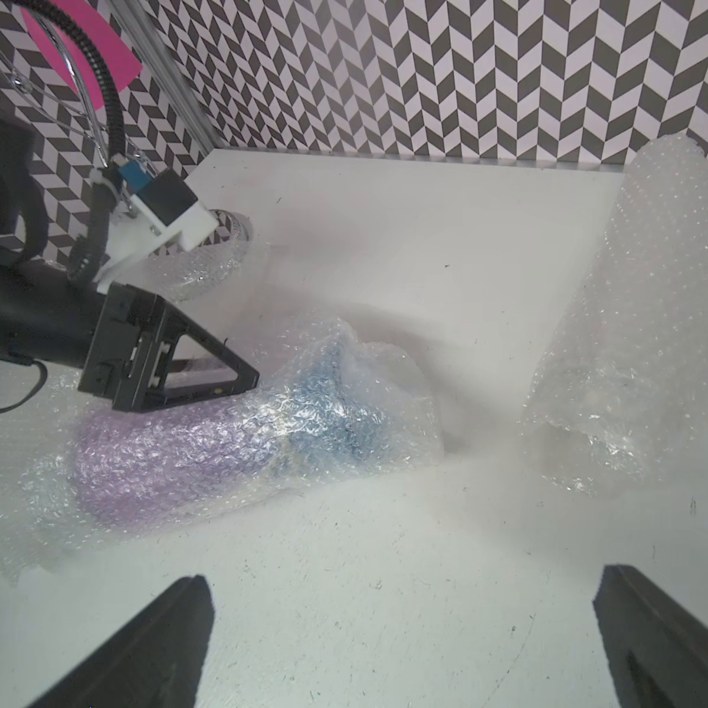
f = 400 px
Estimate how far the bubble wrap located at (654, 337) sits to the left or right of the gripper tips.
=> About 166 millimeters to the right.
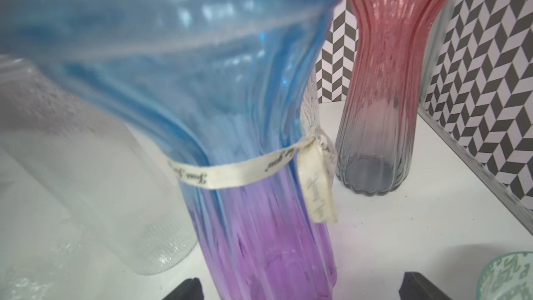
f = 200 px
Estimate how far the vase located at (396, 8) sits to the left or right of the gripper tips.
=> About 85 millimeters to the right.
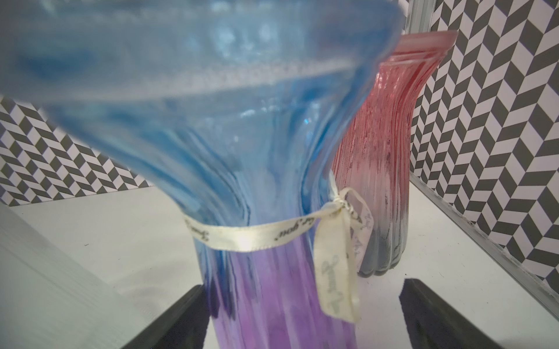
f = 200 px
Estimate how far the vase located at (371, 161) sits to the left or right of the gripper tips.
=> About 68 millimeters to the right.
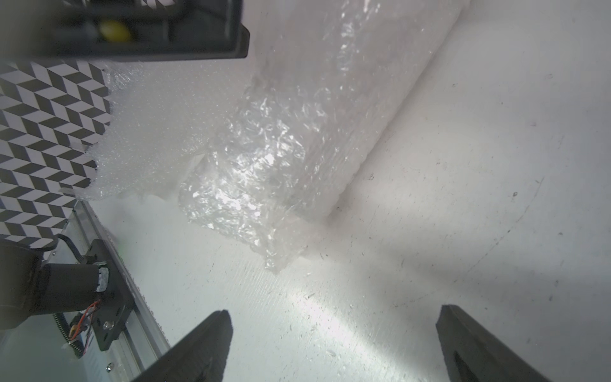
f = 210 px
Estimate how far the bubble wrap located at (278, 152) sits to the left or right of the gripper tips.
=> About 27 millimeters to the left.
